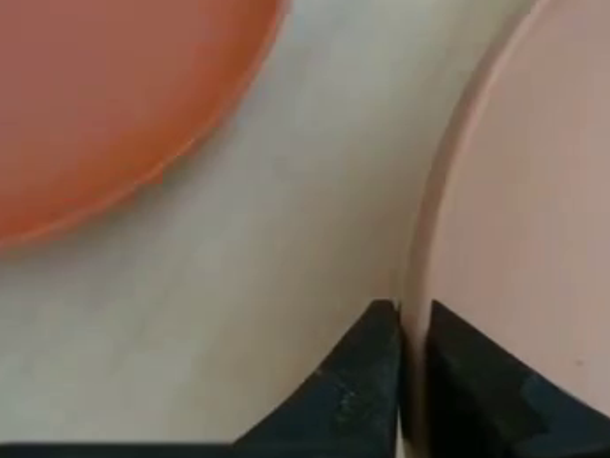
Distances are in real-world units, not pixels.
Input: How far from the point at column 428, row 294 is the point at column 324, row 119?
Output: Approx. 4.2 in
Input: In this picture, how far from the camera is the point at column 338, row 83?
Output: Approx. 7.7 in
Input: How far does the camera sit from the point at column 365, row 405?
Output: Approx. 2.6 in
